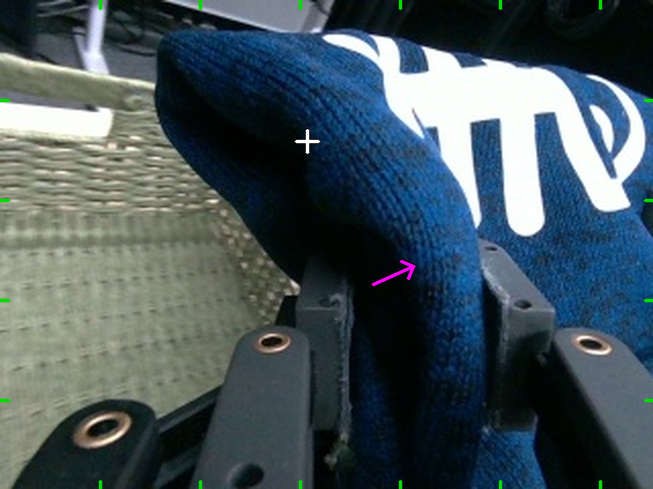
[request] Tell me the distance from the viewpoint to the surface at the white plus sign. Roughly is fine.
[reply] around 8 cm
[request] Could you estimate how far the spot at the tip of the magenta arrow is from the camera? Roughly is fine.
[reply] around 8 cm
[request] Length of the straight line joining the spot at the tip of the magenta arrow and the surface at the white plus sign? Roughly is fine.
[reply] around 3 cm
